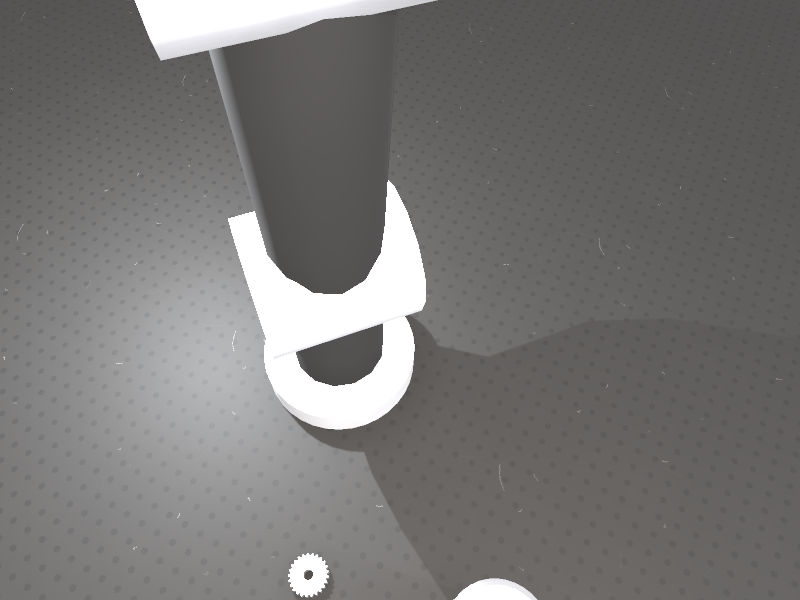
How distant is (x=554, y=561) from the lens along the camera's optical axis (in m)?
0.49

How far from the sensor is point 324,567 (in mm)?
479

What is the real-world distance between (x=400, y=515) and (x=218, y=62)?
0.39 m

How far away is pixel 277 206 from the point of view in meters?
0.31

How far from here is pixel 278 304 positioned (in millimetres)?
387

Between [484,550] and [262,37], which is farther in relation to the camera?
[484,550]

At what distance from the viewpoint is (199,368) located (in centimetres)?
57.5

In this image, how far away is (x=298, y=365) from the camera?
0.54 meters

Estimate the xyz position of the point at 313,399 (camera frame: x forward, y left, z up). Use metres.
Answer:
(0.523, 0.075, -0.086)

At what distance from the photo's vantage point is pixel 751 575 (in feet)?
1.60

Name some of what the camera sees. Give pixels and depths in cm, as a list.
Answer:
- gear (315, 581): 47.4 cm

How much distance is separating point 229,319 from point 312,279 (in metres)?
0.26

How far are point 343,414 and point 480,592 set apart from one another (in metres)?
0.20

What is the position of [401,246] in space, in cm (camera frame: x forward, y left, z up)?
(40.1, -0.1, 3.6)

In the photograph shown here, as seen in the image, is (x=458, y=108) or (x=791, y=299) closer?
(x=791, y=299)

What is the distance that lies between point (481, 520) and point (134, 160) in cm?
55.7

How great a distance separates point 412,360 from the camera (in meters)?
0.55

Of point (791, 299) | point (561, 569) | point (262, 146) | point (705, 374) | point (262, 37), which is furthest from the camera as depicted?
point (791, 299)
